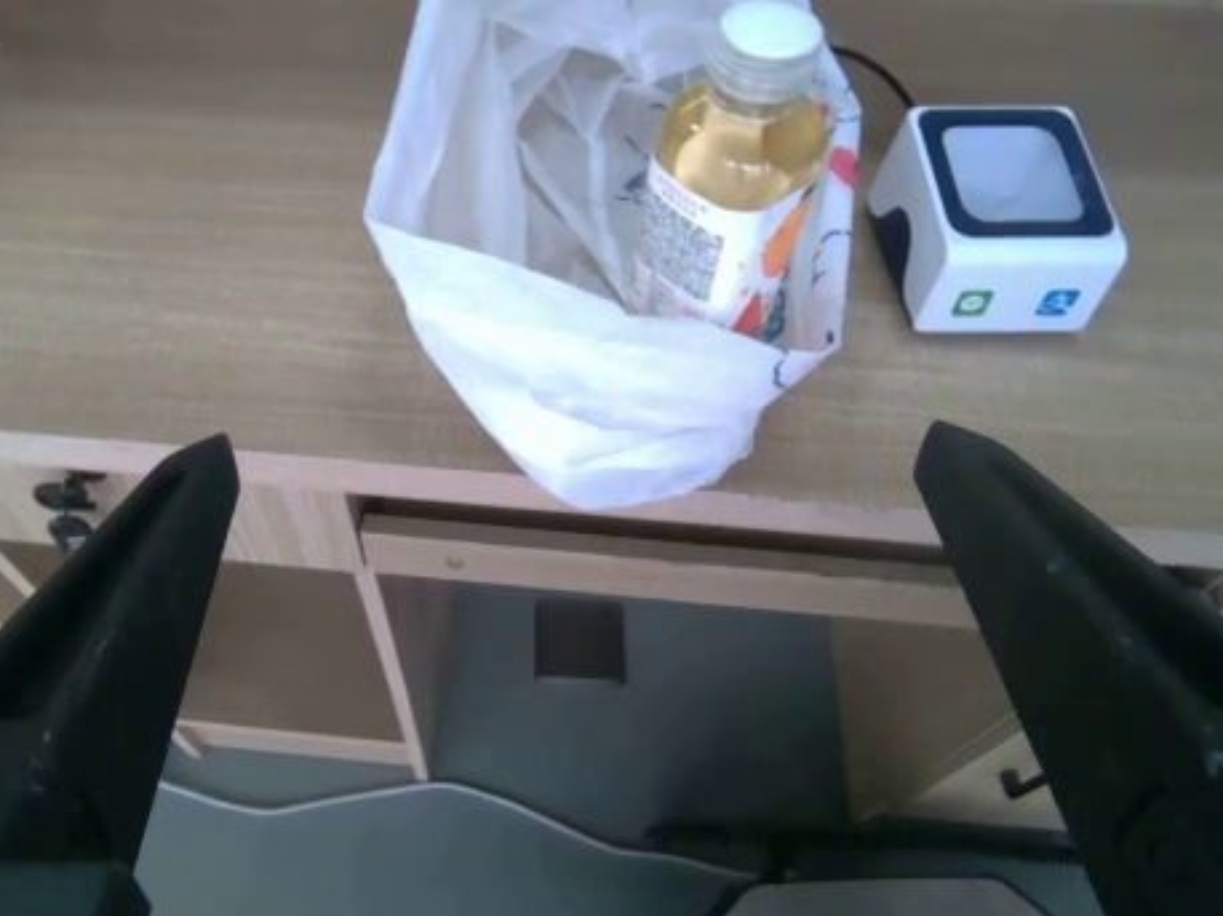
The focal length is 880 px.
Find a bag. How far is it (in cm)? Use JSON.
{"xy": [618, 396], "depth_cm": 37.8}
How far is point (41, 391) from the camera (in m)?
0.444
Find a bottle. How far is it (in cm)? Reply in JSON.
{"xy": [743, 137], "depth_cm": 33.2}
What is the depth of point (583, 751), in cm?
106.6
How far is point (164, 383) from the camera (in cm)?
44.9
